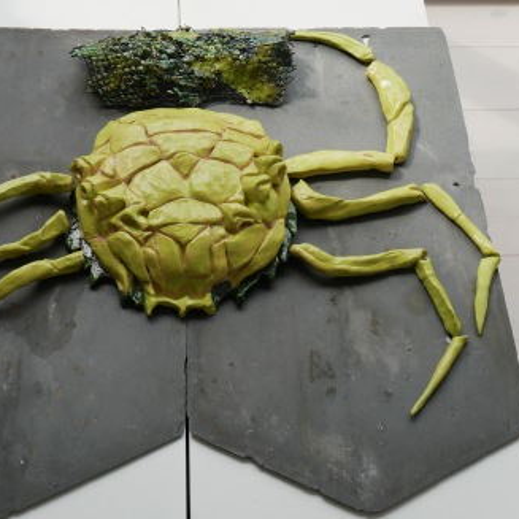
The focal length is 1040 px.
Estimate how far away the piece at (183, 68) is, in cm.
110.4
